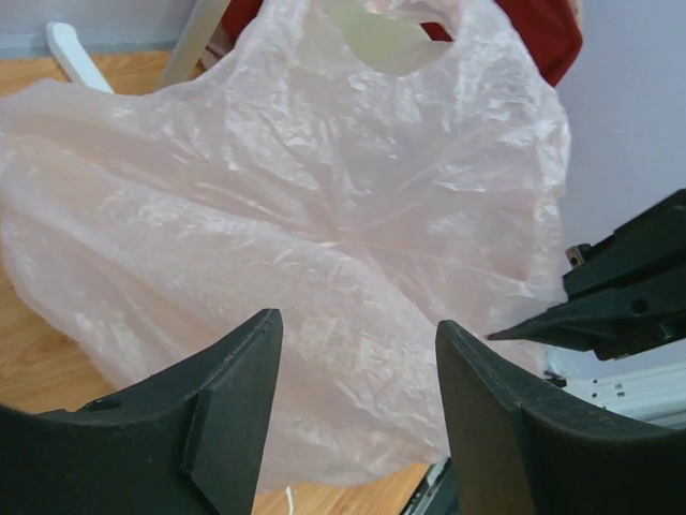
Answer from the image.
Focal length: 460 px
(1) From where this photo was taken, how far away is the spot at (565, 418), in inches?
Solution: Its depth is about 2.6 inches.
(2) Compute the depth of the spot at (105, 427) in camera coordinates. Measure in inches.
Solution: Estimated at 1.9 inches.
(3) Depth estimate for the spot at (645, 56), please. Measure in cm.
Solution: It's about 65.1 centimeters away.
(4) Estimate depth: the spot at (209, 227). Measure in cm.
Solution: Roughly 22.9 centimeters from the viewpoint.
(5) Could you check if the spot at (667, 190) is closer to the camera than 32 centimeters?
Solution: no
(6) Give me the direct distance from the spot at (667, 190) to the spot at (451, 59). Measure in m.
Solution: About 0.650 meters, straight-line.
